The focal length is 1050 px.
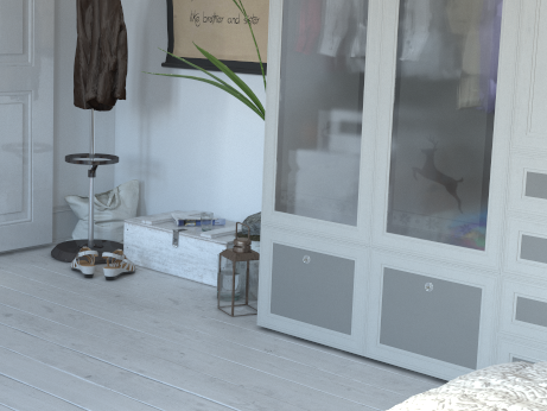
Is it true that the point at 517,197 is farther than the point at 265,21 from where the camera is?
No

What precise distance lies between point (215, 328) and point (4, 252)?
1490 mm

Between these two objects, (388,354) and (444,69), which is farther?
(444,69)

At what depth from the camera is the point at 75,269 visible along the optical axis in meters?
4.64

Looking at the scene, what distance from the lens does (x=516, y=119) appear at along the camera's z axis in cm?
317

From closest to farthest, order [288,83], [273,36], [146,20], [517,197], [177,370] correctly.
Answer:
[517,197] → [177,370] → [273,36] → [146,20] → [288,83]

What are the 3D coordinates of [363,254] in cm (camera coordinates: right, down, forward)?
(30, 17, 358)

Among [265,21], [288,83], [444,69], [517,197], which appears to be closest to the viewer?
[517,197]

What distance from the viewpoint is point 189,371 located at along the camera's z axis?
11.2ft

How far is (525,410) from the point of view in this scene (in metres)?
1.56

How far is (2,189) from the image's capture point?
481 cm

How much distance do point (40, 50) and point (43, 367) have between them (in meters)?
1.96

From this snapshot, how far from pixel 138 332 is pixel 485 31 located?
2.77 metres

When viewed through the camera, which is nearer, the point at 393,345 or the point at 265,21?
the point at 393,345

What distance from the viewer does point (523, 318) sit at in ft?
10.6

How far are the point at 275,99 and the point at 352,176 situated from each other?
8.44 ft

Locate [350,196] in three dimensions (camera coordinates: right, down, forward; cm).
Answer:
(45, -5, 627)

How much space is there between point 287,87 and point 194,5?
4.81 ft

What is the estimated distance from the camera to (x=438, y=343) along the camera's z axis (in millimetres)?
3442

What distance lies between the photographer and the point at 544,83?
122 inches

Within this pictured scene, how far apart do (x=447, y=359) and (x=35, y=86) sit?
2.44 m

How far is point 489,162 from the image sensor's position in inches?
237

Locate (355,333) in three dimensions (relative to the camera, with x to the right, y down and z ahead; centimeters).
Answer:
(28, 44, 364)
